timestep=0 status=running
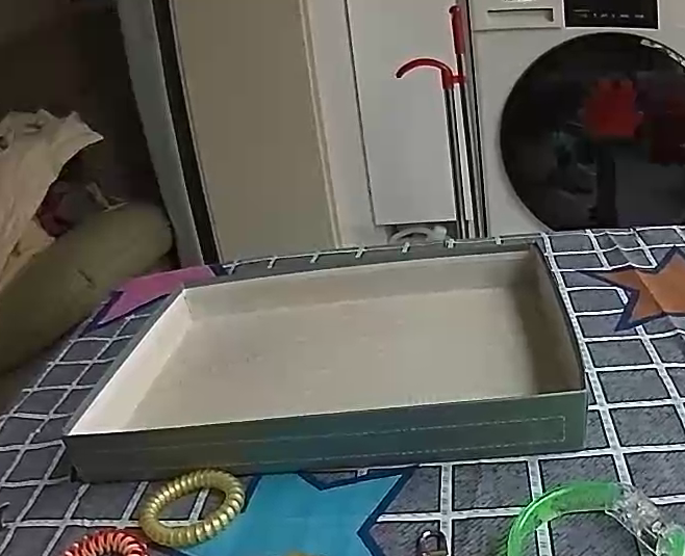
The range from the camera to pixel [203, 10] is 1.128 m.
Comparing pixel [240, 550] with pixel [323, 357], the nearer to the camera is pixel [240, 550].
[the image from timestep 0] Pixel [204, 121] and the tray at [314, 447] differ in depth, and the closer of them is the tray at [314, 447].
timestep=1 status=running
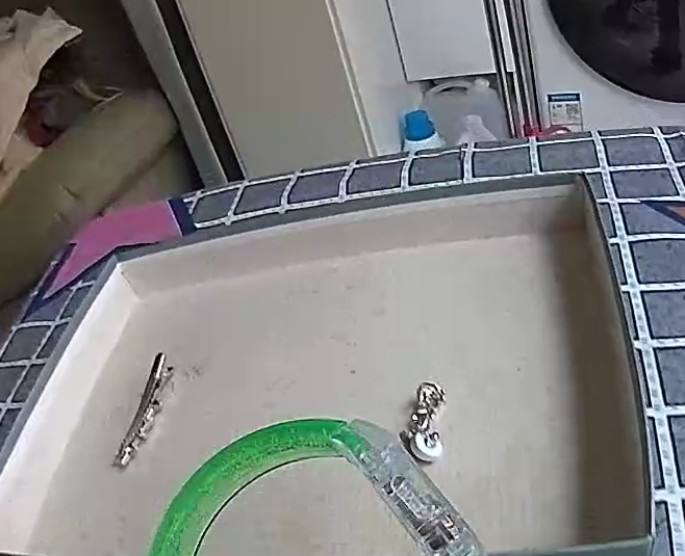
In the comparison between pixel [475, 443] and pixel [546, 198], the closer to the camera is pixel [475, 443].
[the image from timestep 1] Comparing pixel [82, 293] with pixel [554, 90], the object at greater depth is pixel [554, 90].
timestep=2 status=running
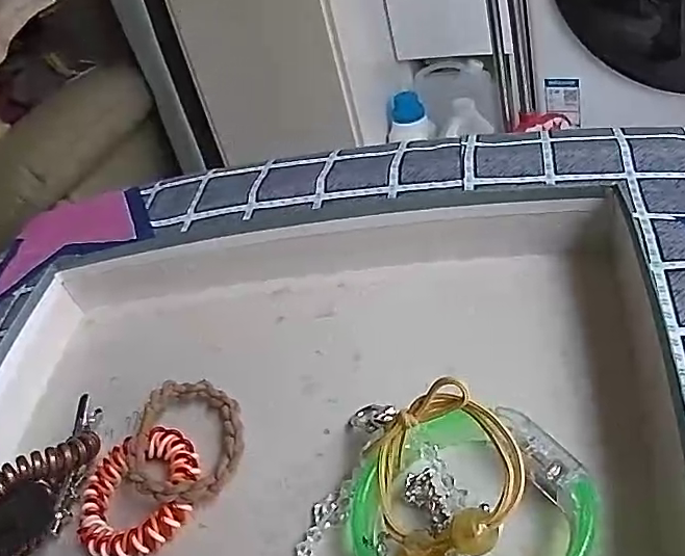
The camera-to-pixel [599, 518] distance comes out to 0.175 m.
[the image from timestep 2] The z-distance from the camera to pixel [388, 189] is 0.353 m.
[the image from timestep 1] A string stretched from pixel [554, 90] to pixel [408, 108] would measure 0.304 m.
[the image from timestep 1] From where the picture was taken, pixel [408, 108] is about 1.325 m away.
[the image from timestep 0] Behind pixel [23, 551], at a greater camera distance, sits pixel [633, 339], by 0.079 m.
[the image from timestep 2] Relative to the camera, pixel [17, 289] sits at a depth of 0.413 m.
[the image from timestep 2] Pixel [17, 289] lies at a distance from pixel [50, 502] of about 0.249 m.
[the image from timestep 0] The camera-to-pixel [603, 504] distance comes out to 0.252 m.
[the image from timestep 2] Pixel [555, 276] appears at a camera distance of 0.264 m.
